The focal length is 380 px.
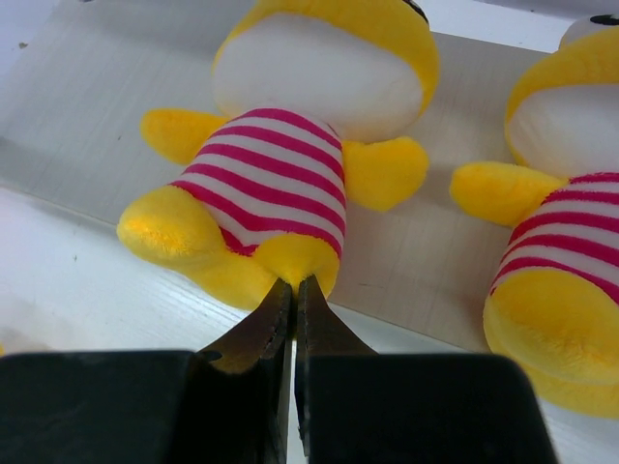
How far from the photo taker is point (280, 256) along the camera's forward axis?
0.479 ft

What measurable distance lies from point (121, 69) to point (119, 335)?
0.198m

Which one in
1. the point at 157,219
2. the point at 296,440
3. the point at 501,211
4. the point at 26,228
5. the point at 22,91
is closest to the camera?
the point at 296,440

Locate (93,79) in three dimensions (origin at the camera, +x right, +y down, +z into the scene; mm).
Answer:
(-162, -115, 281)

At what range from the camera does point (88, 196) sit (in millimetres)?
247

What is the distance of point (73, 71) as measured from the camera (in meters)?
0.286

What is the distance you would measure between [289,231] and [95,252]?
0.743ft

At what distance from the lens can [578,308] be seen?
0.379 ft

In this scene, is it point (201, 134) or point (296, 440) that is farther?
point (201, 134)

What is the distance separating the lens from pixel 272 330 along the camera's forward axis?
9.1cm

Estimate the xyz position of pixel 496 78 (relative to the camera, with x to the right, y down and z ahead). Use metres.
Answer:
(0.118, -0.099, 0.241)

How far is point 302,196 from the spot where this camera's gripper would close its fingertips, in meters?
0.036

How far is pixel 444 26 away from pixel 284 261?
30.0cm

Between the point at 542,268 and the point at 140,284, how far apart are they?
0.266m

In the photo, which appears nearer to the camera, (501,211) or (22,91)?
(501,211)

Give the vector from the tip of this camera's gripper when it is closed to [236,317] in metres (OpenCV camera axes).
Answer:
(-0.049, 0.040, 0.125)

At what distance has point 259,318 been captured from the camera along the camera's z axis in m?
0.098

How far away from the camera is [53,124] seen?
0.887 feet

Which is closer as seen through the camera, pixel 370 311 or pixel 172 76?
pixel 370 311

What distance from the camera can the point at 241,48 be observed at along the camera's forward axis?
183 millimetres

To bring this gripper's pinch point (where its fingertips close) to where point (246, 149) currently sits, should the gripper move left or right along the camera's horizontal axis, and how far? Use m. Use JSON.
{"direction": "left", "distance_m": 0.023}

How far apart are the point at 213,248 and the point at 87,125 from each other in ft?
0.616

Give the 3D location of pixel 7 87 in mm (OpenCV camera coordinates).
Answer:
(-230, -112, 287)

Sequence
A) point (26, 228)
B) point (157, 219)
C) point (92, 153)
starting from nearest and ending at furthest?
point (157, 219) → point (92, 153) → point (26, 228)

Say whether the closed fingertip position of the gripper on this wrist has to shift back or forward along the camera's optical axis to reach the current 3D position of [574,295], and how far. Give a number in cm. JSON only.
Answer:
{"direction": "back", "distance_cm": 3.0}

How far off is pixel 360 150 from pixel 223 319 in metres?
0.162

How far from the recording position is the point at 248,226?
0.502ft
